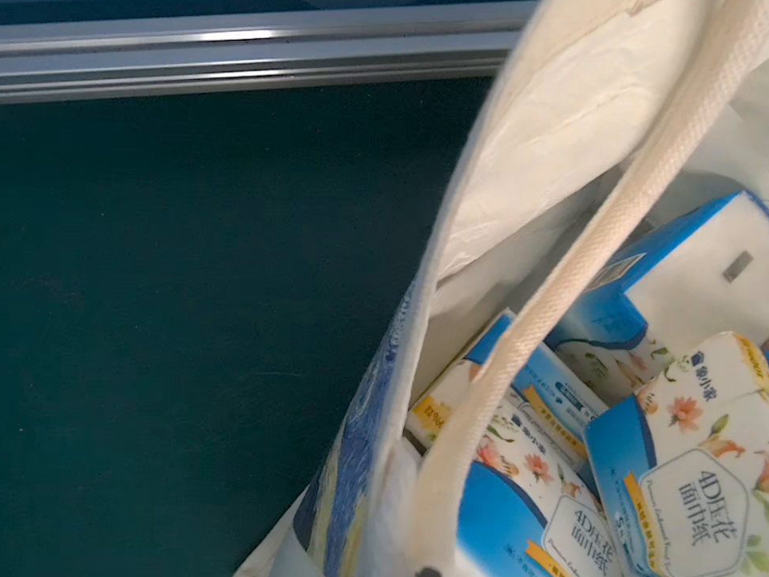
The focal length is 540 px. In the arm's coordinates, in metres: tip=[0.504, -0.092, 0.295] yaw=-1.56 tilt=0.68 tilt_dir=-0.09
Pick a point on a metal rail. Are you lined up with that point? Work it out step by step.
Metal rail: pixel (261, 50)
Where the gripper would land if lowered vertically: (350, 427)
Error right in the picture ≈ -0.062 m
Error up in the picture ≈ 0.225 m
Picture right, in the arm's axes = (cos(yaw), sin(yaw)) = (cos(-1.56), sin(-1.56)) = (0.011, -1.000)
Picture up, in the arm's axes = (-sin(yaw), cos(yaw)) = (1.000, 0.011)
Move = error right × picture right + error up × picture up = -0.062 × (0.011, -1.000) + 0.225 × (1.000, 0.011) = (0.224, 0.064) m
Target = tip + move = (0.504, -0.092) + (0.224, 0.064) = (0.728, -0.028) m
Distance to move = √(0.224² + 0.064²) = 0.233 m
Lined up (within 0.02 m)? 0.233 ≥ 0.02, so no
